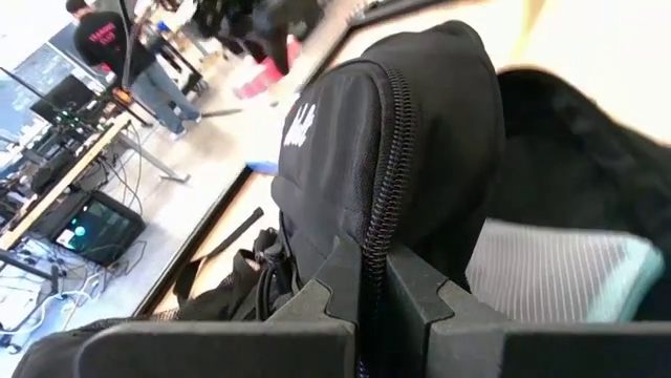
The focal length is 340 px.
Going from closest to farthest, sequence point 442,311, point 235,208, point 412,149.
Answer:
point 442,311
point 412,149
point 235,208

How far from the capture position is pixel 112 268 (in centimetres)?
278.9

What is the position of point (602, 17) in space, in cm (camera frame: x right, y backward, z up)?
(30.4, -38.7, 20.1)

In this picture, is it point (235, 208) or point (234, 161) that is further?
point (234, 161)

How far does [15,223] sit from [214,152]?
1525 millimetres

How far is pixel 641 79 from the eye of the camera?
31.3 cm

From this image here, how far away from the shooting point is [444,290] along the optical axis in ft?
0.226

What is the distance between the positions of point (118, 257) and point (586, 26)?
3.341 m

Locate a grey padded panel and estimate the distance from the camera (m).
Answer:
[555,274], 0.206 m

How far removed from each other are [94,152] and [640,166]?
131.19 inches

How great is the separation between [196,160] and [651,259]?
11.192ft

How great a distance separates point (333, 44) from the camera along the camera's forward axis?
77.4 cm

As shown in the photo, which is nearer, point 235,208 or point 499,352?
point 499,352

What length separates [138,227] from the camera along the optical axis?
291.5 centimetres

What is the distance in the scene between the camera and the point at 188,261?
56.6 centimetres

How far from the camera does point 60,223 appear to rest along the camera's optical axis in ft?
8.551

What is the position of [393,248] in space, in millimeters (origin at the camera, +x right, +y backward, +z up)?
(15, -92, -15)

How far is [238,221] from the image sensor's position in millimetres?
562
